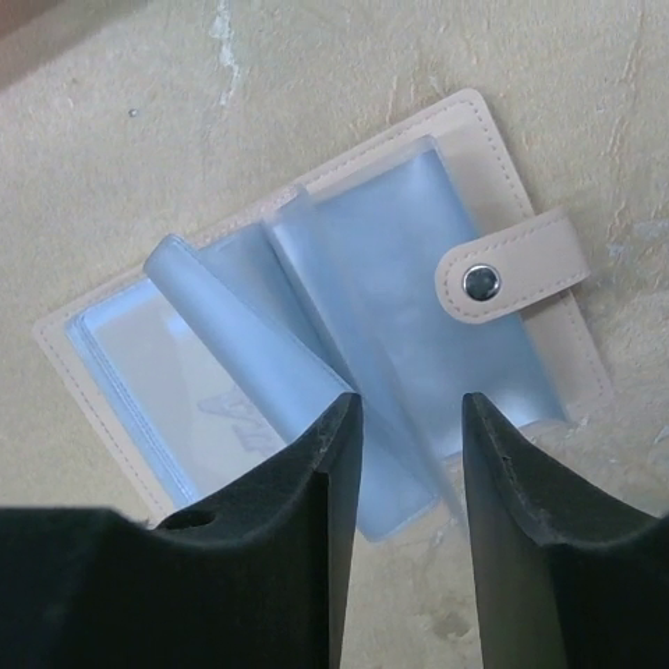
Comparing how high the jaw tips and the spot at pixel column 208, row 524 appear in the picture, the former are higher.
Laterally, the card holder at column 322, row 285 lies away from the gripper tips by 2.7 cm left.
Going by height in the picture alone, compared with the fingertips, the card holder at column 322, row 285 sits higher.
